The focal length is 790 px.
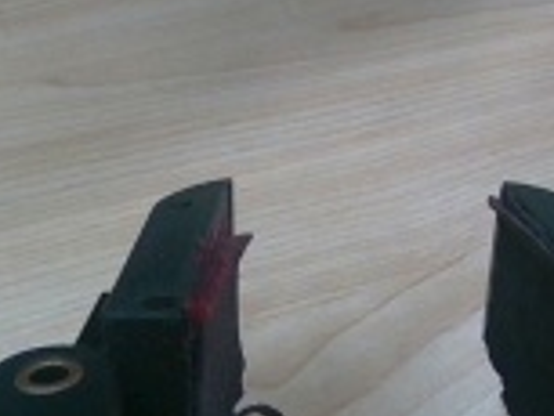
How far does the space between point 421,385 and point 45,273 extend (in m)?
0.087

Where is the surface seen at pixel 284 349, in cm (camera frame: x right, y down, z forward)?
(0.2, 3.1, 17.0)

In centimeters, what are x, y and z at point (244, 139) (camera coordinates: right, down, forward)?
(-0.9, -1.8, 21.2)

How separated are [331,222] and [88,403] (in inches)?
5.16

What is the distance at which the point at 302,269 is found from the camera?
18.5 cm

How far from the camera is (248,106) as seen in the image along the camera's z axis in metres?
0.221

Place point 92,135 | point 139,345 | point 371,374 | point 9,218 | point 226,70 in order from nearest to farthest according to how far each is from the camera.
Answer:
point 139,345 < point 371,374 < point 9,218 < point 92,135 < point 226,70

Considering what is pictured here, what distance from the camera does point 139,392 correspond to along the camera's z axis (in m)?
0.076

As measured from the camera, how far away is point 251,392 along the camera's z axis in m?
0.163

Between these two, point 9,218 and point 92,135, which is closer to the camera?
point 9,218

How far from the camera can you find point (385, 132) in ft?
0.714

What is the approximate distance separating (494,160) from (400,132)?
0.088 ft

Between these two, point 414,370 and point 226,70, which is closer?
point 414,370

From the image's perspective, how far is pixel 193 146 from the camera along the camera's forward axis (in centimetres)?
20.8

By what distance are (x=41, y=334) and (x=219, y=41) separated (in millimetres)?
109

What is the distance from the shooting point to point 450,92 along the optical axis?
0.760 ft

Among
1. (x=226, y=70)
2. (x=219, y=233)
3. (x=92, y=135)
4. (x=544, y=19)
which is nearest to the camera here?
(x=219, y=233)

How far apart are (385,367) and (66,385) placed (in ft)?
0.358

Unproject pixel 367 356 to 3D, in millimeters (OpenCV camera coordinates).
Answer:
(20, 32, 170)

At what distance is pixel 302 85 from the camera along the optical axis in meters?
0.228

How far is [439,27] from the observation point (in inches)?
9.96

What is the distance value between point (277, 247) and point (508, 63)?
10.5 cm

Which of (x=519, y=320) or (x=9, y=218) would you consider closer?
(x=519, y=320)
